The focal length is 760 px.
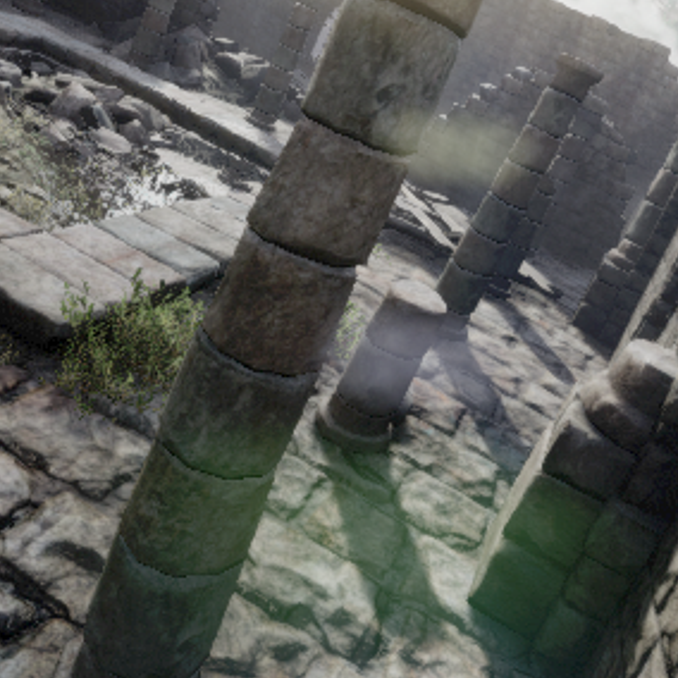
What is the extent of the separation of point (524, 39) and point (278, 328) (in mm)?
27046

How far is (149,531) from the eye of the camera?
3.50 m

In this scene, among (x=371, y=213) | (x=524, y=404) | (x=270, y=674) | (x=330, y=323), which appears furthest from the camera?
(x=524, y=404)

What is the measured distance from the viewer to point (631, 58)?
25440mm

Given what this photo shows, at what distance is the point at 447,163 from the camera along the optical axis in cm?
1935

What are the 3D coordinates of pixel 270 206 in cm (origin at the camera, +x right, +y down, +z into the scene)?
(-25, -54, 302)

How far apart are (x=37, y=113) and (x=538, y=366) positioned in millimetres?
8755

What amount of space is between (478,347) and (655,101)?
1993 cm

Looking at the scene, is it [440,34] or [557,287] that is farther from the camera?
[557,287]

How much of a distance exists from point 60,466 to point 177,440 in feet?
8.09

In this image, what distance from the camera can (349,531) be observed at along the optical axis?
609 centimetres

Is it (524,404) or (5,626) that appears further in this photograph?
(524,404)

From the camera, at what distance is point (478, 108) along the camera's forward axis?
18.6 metres

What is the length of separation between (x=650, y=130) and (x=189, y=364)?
1051 inches

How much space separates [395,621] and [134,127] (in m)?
9.92

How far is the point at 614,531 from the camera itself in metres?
5.11

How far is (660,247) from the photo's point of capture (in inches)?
495

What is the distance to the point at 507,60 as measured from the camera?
88.8ft

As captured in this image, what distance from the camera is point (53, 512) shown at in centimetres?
515

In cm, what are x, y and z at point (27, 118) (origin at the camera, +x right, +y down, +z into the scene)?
(-466, -345, 1202)

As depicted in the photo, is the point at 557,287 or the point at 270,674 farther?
the point at 557,287

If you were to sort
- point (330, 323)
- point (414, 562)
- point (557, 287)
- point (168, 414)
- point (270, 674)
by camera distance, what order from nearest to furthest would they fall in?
point (330, 323) → point (168, 414) → point (270, 674) → point (414, 562) → point (557, 287)

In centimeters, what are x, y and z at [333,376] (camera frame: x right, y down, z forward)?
(-1, 33, 812)
